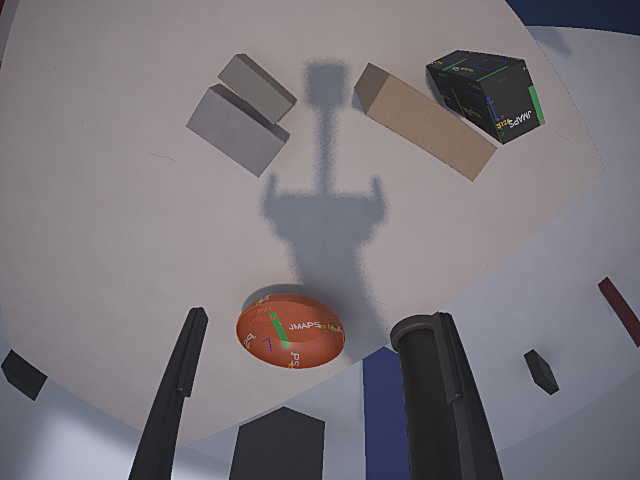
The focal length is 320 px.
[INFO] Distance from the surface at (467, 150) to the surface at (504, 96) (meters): 0.046
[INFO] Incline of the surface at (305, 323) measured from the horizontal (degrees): 0
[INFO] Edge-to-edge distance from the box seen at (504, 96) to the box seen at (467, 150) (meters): 0.006
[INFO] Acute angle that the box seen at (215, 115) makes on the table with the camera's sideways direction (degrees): 39
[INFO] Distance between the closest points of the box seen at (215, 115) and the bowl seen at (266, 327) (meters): 0.166
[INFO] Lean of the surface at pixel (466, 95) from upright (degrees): 0
